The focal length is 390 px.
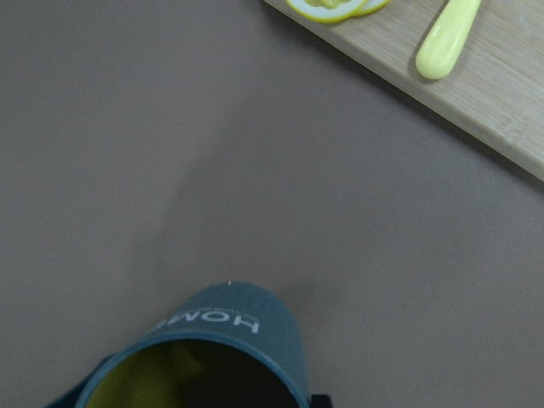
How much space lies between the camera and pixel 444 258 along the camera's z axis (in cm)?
24.6

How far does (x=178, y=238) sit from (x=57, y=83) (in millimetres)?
140

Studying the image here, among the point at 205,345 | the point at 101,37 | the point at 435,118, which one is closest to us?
the point at 205,345

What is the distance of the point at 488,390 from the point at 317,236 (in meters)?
0.139

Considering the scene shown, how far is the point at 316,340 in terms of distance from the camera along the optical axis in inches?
9.77

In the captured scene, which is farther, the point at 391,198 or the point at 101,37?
the point at 101,37

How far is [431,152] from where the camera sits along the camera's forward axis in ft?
0.825

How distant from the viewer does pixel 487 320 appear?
0.792 feet

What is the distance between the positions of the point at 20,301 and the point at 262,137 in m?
0.197

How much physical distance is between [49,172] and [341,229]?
0.202 meters

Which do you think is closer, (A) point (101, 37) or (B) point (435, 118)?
(B) point (435, 118)

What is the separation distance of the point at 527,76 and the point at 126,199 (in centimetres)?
26.3

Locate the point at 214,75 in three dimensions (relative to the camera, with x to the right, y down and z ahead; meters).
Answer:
(-0.040, -0.086, 0.266)

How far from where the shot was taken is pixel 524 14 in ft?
0.779

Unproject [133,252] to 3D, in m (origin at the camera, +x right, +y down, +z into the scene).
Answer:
(-0.093, 0.033, 0.261)

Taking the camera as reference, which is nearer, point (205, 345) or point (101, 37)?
point (205, 345)

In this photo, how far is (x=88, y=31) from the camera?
0.276 m

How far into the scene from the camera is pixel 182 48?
0.886 ft

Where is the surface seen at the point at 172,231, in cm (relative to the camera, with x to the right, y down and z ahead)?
(-6.6, 1.9, 26.0)

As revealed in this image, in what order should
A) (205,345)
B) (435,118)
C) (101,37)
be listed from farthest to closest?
(101,37) → (435,118) → (205,345)

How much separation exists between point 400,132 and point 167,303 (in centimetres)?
18.8

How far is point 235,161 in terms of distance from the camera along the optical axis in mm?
261

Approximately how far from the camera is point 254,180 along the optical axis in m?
0.259
